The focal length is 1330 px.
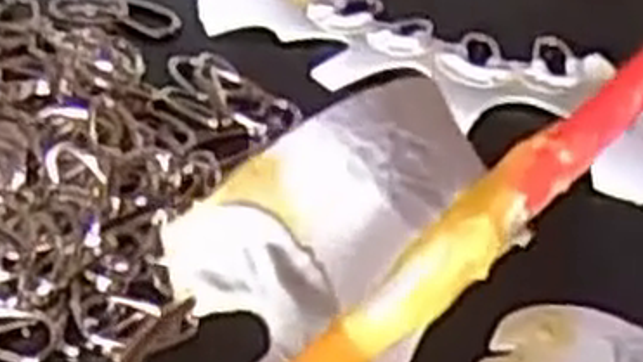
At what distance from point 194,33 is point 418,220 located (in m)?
0.385

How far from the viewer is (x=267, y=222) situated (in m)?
0.207

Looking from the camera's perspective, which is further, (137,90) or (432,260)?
(137,90)

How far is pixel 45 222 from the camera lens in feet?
1.568

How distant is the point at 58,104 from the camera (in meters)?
0.520

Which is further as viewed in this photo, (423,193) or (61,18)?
(61,18)

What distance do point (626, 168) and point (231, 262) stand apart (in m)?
0.362

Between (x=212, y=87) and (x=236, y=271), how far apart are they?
36.2 cm

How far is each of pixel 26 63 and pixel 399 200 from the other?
35.6 cm

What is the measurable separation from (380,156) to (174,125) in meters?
0.324

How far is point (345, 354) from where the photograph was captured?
18.1 centimetres

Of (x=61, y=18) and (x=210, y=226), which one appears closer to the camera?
(x=210, y=226)

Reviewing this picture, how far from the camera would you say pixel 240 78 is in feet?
1.835

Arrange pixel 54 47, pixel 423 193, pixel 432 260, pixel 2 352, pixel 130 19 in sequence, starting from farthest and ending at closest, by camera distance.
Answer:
pixel 130 19 → pixel 54 47 → pixel 2 352 → pixel 423 193 → pixel 432 260

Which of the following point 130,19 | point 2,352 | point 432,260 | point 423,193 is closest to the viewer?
point 432,260

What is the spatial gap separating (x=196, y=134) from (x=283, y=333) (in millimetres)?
341

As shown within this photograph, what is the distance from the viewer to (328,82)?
0.577m

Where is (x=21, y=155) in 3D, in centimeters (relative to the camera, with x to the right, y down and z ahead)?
(-11.1, -0.9, 50.0)

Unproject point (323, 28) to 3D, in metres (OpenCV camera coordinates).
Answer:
(0.001, -0.068, 0.602)

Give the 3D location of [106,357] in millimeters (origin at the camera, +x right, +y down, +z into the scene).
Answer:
(-73, 60, 451)

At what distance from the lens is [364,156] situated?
8.72 inches

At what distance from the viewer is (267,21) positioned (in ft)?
1.980

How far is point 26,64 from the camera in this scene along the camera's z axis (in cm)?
54.9
